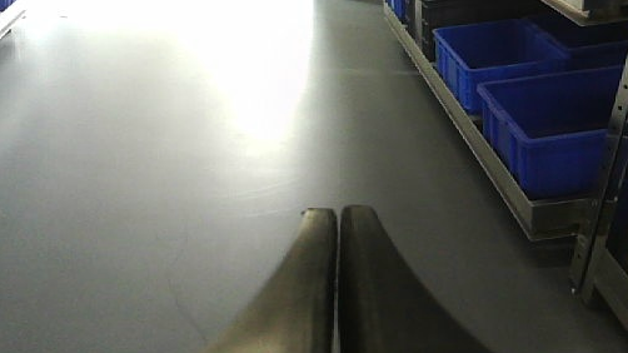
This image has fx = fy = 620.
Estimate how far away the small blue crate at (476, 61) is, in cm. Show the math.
Real size ≈ 34.9 cm
Endpoints: (444, 78), (534, 31)
Apparent size = √((534 − 444)² + (78 − 31)²) = 102 px
Distance = focal length × real size / apparent size = 620 × 34.9 / 102 = 212.1 cm
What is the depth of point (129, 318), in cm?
137.1
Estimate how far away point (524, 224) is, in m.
1.51
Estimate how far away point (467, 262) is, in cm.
159.0
